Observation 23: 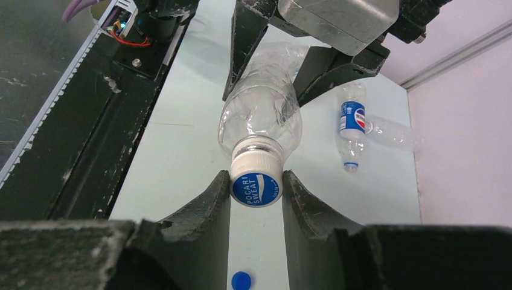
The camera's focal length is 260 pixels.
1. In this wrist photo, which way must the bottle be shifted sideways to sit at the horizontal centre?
Left.
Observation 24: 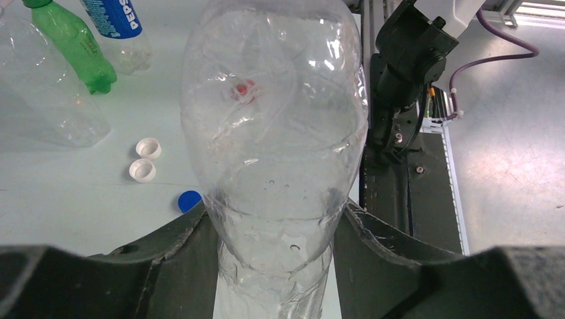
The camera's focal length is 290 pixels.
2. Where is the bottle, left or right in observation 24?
Left.
